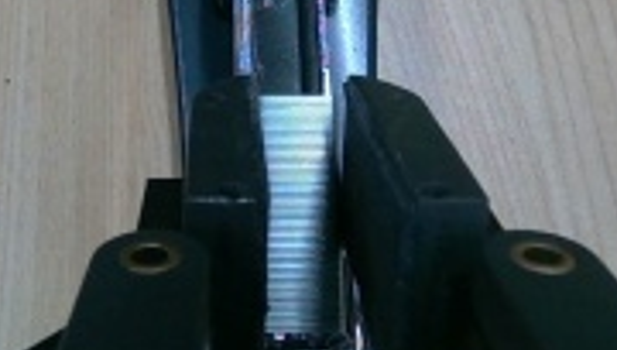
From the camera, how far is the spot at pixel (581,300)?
6.8 centimeters

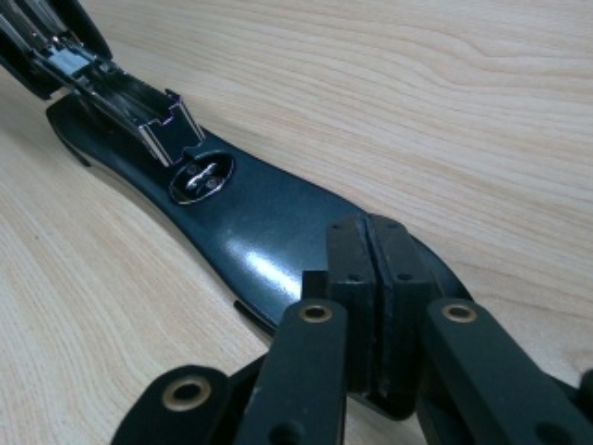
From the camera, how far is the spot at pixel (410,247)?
8.2 centimeters

